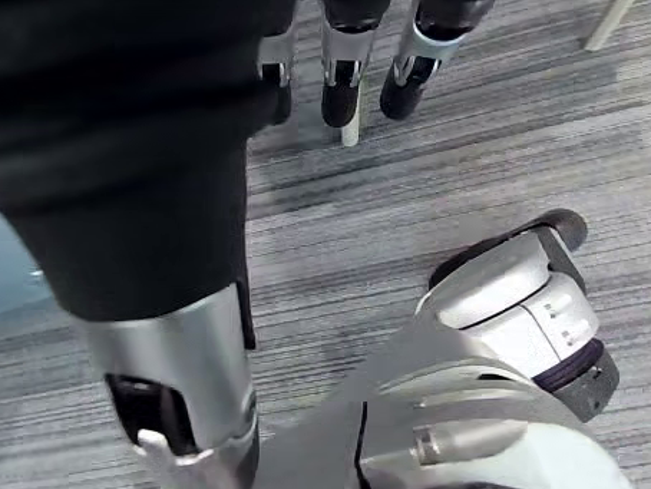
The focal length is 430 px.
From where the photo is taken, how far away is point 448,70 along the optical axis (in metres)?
0.593

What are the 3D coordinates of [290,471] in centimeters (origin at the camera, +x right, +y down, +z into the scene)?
(-0.9, 5.8, 11.2)

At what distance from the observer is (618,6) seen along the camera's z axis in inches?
20.71

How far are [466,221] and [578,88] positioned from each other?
0.224 meters

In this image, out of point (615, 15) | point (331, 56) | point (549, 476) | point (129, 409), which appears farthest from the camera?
point (615, 15)

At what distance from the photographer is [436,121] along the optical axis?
585 mm

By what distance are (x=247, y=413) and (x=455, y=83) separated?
60.0cm

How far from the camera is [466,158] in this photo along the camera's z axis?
57.2cm

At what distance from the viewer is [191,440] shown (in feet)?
0.230

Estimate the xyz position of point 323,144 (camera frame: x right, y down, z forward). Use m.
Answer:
(-0.004, -0.138, 0.593)

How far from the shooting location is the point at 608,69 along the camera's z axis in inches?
22.67

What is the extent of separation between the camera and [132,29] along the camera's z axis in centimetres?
4.2

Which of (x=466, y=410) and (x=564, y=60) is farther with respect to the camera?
(x=564, y=60)

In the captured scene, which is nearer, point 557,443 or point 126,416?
point 126,416

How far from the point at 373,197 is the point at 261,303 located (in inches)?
7.97

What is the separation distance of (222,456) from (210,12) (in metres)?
0.069

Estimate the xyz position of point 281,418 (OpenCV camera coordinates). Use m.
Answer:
(-0.055, 0.215, 0.538)

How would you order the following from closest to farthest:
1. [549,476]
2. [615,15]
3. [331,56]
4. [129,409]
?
[129,409] → [549,476] → [331,56] → [615,15]

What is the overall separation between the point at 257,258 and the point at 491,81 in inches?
15.28

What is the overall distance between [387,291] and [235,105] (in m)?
0.509

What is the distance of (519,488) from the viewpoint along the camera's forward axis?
4.08 inches

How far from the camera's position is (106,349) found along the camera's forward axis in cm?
6.1

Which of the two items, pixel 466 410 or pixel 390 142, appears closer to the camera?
pixel 466 410
